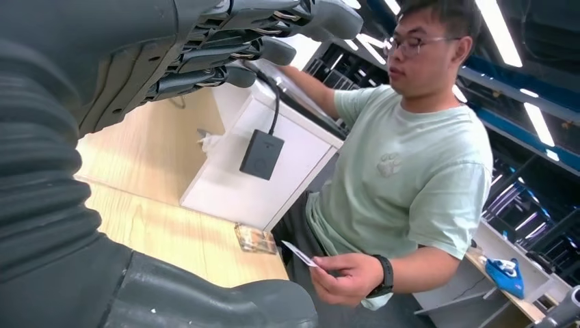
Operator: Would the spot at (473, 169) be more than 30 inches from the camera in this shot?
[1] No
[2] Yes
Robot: [1] No
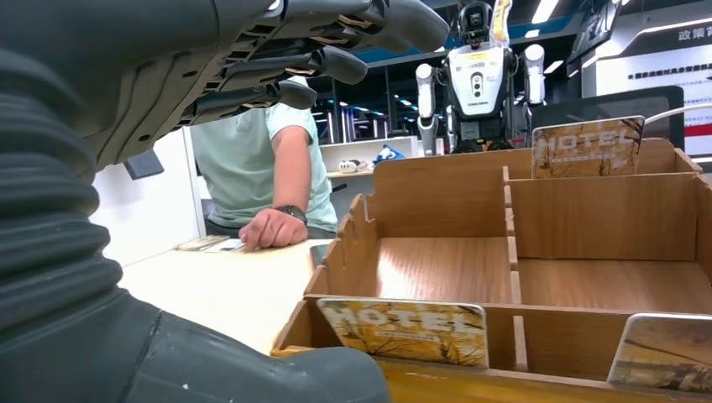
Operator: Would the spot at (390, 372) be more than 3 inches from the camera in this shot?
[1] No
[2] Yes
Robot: [2] Yes
